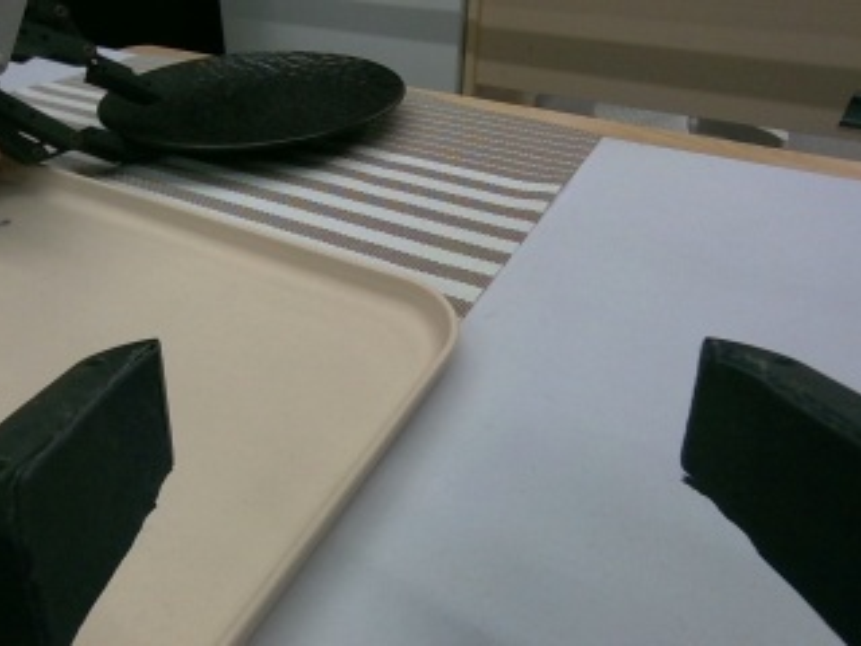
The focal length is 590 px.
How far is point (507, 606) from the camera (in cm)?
14.4
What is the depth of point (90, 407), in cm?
7.0
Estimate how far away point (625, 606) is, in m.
0.144
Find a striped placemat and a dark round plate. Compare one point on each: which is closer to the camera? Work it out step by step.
Striped placemat: pixel (421, 197), depth ≈ 32.1 cm
Dark round plate: pixel (267, 100), depth ≈ 43.0 cm
Comparison: 32.1 < 43.0
Closer: striped placemat
